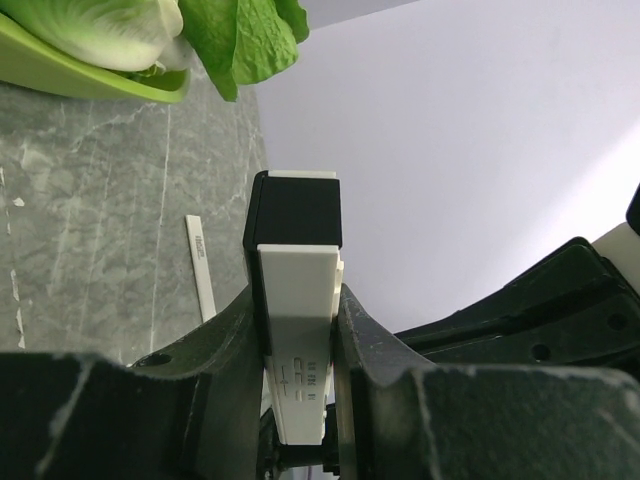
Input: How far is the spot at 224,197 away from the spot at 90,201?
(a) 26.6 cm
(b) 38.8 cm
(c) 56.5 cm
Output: (a)
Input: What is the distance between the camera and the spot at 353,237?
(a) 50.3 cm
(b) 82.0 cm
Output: (b)
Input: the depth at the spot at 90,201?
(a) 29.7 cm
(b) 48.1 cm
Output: (a)
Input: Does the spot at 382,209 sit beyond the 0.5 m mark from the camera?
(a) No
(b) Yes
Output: (b)
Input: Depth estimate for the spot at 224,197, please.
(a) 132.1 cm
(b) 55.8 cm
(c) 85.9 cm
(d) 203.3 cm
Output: (b)
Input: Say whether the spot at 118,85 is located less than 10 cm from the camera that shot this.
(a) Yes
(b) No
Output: (b)
